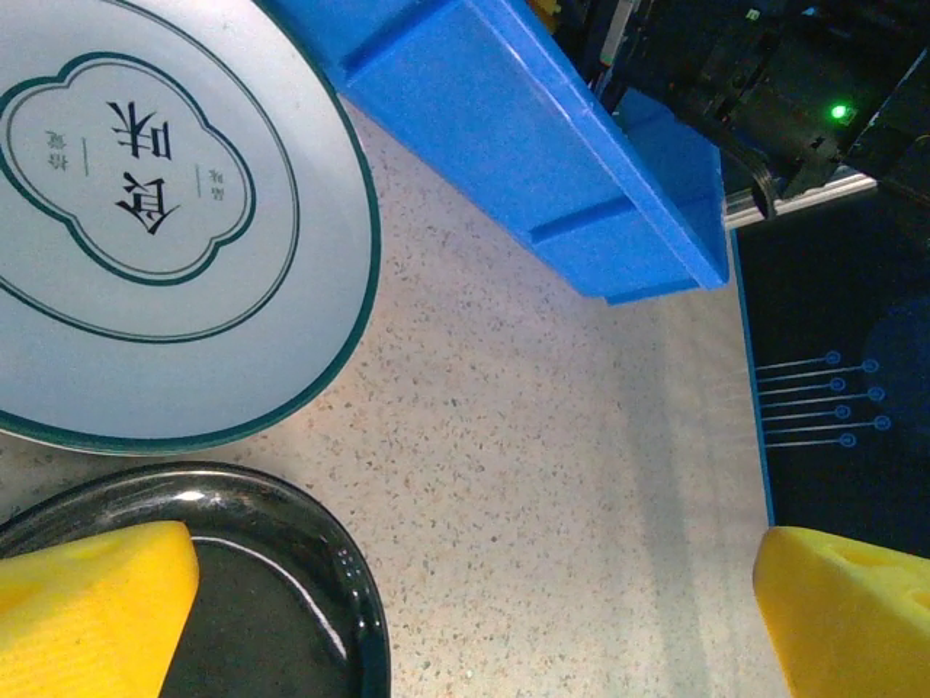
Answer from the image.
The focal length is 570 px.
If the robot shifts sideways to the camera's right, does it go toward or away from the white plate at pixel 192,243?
away from
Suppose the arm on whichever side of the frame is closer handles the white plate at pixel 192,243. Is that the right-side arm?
no
